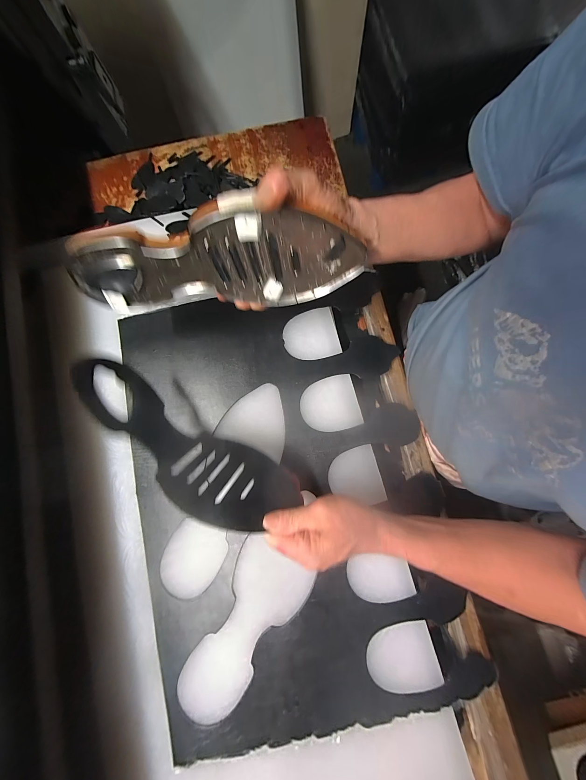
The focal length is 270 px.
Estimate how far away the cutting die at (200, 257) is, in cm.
27.1
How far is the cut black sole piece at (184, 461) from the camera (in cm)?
29.6
